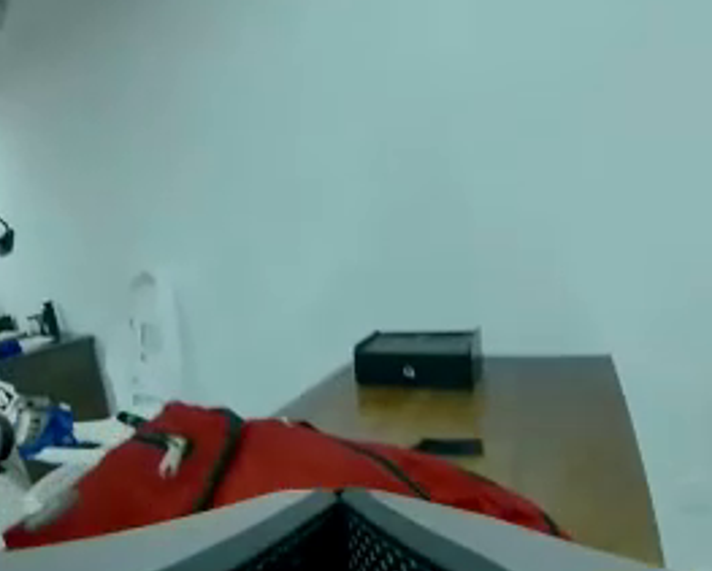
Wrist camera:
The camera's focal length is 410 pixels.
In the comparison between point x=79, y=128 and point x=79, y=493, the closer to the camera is point x=79, y=493.
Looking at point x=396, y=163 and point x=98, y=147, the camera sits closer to point x=396, y=163.
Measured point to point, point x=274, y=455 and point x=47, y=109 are 2.17 metres apart.
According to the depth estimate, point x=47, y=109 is 1.62 metres from the camera.
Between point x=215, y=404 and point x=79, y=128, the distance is 1.30 metres.
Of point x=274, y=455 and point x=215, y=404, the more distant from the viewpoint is point x=215, y=404.
